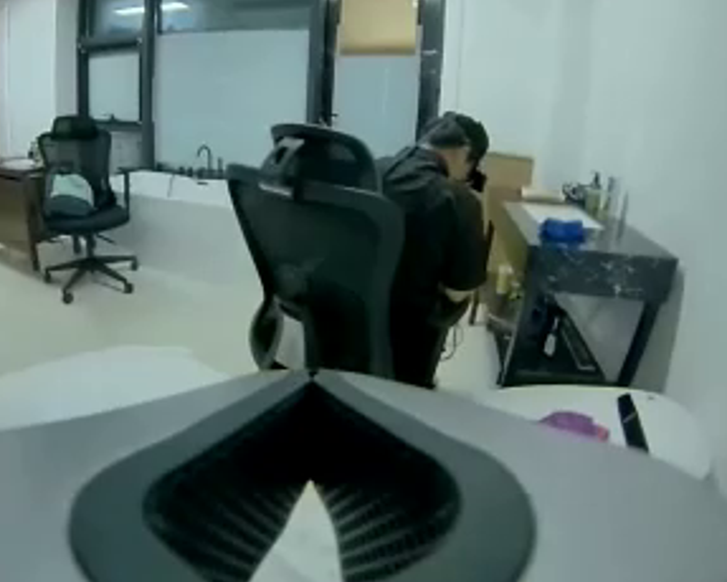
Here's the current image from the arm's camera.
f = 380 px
Looking at this photo, what's the depth of point <241, 77> in feet? Answer in JSON. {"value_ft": 8.6}
Looking at this photo, what's the depth of point <657, 99> in feet? Answer in JSON. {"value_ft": 3.7}
Looking at this photo, what's the depth of point <272, 34> in feet? Answer in JSON. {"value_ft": 8.0}
Looking at this photo, what's the depth of point <340, 125> in feet? Answer in JSON. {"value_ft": 8.8}
Looking at this photo, what's the depth of point <637, 127> in feet? Answer in JSON. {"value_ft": 4.2}
Looking at this photo, what's the depth of point <454, 117> in feet? Answer in JSON. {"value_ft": 3.5}
